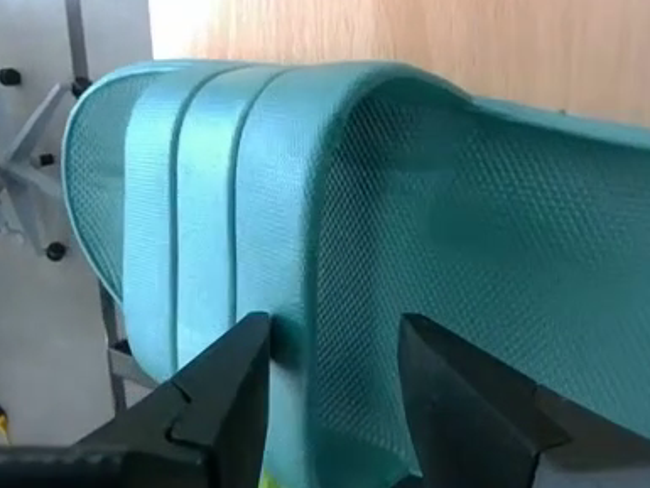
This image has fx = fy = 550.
Say whether point [333, 85] sits closer to the lens than point [39, 61] does. Write 1 for yes and 0 for no. -> 1
depth from camera for point [579, 367]
Answer in centimetres. -> 13.9
How far would I have to move to get from point [529, 183] to point [39, 61] in a straight line? Answer in centimetres. -> 205.4
Depth of point [529, 183] from the viewer? Answer in centimetres. -> 13.4
What's the camera depth reading for point [191, 306]? Answer in centimetres. -> 13.2
Depth of point [493, 110] from the viewer? Answer in centimetres. -> 13.1
